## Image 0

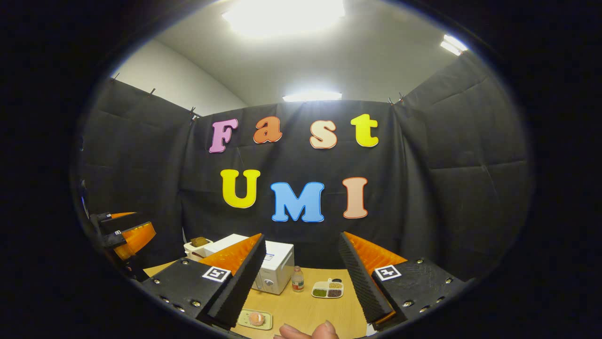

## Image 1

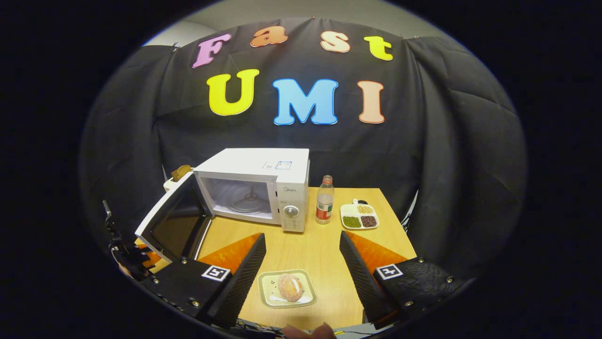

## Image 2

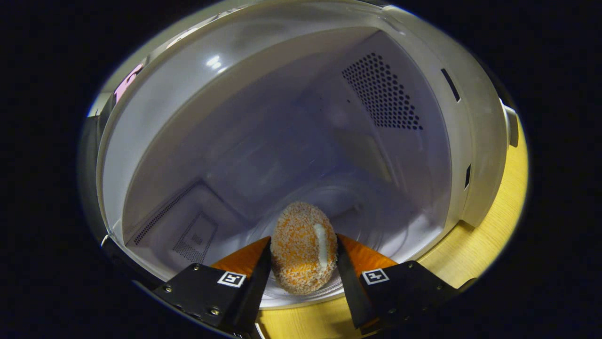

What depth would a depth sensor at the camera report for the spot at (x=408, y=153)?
Approximately 9.7 centimetres.
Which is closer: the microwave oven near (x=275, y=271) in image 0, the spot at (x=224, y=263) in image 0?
It looks like the spot at (x=224, y=263) in image 0 is nearer.
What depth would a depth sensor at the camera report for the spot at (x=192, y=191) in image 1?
42.8 centimetres.
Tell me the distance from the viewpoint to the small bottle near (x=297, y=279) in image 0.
51.3 centimetres.
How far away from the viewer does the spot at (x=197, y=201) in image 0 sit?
95.7 centimetres or so.
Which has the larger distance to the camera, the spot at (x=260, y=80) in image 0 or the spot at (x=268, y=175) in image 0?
The spot at (x=260, y=80) in image 0 is farther.
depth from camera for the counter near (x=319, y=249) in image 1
About 42.5 centimetres from the camera.
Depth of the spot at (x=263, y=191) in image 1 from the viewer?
Roughly 65.9 centimetres.
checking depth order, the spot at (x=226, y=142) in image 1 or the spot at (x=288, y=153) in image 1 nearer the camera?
It's the spot at (x=288, y=153) in image 1.
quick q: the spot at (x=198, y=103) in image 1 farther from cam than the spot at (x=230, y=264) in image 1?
yes
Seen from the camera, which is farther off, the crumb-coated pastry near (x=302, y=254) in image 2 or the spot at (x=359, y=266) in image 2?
It would be the crumb-coated pastry near (x=302, y=254) in image 2.
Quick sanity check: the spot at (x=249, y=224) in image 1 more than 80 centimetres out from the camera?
no
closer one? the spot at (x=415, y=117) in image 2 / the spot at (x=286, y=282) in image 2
The spot at (x=415, y=117) in image 2 is nearer the lens.
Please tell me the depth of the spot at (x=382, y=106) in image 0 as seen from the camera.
98.2 centimetres from the camera.
